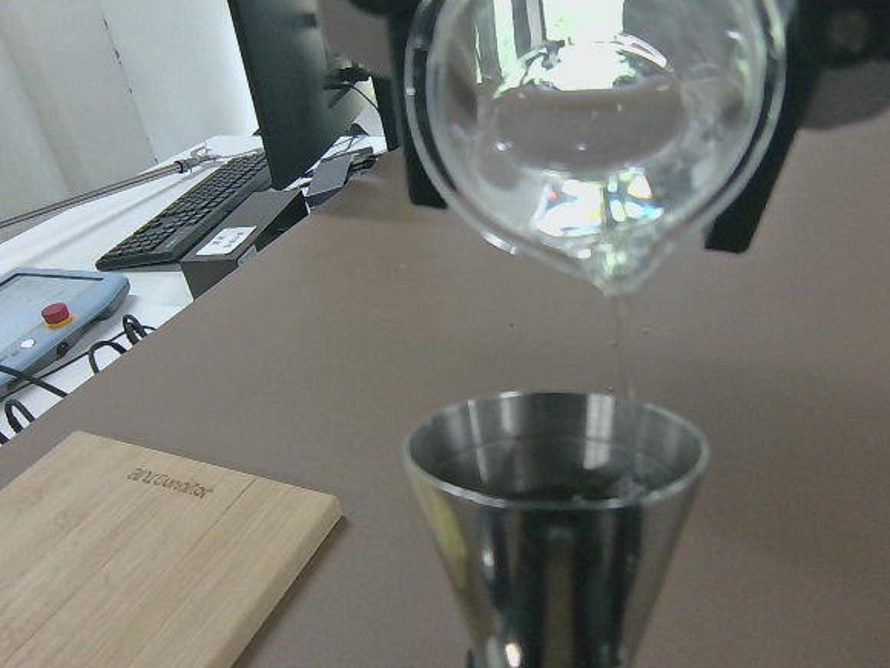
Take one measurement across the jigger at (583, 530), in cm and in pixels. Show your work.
Real size ≈ 3.4 cm
Opposite edges: (431, 530), (679, 530)
Apparent size = 679 - 431 = 248 px
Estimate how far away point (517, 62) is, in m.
0.106
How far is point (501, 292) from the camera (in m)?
0.677
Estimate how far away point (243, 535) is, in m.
0.429
